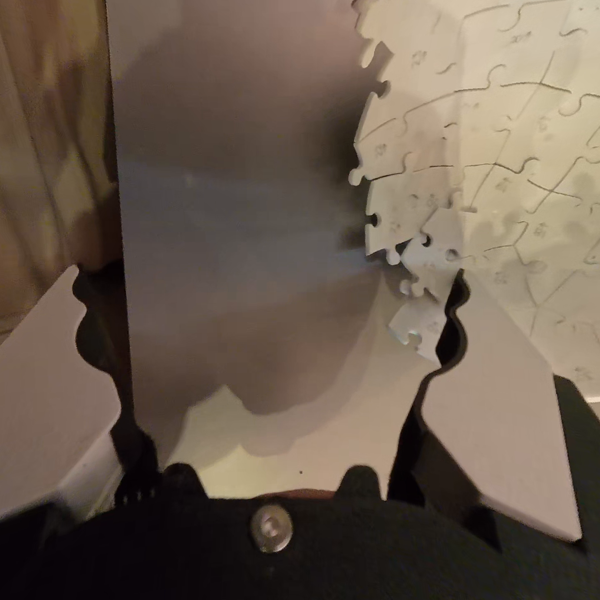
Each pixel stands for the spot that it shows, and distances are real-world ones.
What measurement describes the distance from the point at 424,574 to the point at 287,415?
4.63 inches

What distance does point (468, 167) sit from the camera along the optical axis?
0.437ft

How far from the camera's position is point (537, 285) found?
0.138m

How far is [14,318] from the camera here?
0.146 m

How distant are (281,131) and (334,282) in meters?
0.063

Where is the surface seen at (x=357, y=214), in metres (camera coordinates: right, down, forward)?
(0.022, -0.035, 0.144)

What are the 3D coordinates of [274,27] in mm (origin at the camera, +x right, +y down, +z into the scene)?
(-10, -97, 119)

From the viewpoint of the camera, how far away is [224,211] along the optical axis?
133mm

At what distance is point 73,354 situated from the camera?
0.079m

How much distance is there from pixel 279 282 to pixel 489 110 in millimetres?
95

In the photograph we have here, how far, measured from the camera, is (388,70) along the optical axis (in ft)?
0.349

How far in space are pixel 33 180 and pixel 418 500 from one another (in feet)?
0.726

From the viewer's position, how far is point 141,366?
14.3 cm

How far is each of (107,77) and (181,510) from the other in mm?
168

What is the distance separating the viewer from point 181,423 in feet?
0.504

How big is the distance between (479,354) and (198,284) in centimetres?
10.0

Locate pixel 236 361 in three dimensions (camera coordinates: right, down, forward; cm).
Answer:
(-2.8, 2.6, 15.1)

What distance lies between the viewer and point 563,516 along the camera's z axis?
60mm
